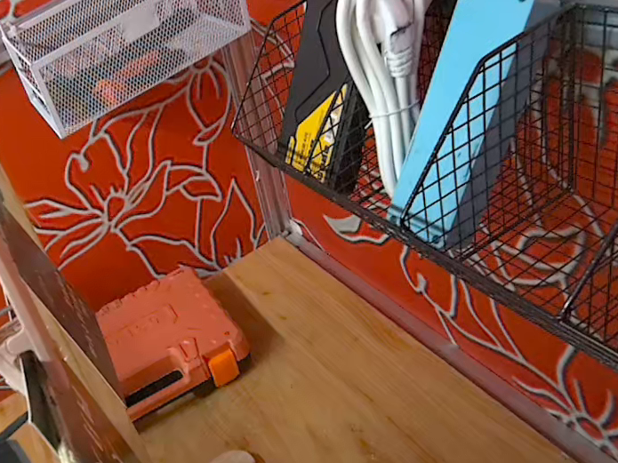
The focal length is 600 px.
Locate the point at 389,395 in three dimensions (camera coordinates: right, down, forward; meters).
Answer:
(0.081, 0.172, 0.718)

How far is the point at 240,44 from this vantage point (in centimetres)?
84.2

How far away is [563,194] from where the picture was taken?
0.56m

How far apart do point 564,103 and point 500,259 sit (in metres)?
0.19

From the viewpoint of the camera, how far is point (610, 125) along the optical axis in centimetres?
49.7

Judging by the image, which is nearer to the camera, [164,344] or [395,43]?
[395,43]

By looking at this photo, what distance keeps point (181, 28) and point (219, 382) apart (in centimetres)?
39.6

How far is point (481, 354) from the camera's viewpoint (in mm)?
754

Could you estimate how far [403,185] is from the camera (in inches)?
18.41

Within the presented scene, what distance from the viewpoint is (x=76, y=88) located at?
61.2 cm

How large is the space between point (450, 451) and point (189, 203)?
0.49 metres

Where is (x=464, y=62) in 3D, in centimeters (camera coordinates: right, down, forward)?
(9.0, -9.9, 43.6)

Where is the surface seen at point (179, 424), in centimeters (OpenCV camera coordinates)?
(-16.1, 22.4, 72.2)

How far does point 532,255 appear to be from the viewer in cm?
62.6

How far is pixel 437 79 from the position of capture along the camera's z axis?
451mm

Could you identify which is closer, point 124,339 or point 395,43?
point 395,43

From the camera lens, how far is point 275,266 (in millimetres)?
935

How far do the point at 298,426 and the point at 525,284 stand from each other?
0.27 m

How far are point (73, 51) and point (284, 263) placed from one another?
0.45 metres

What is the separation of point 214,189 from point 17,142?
320 millimetres
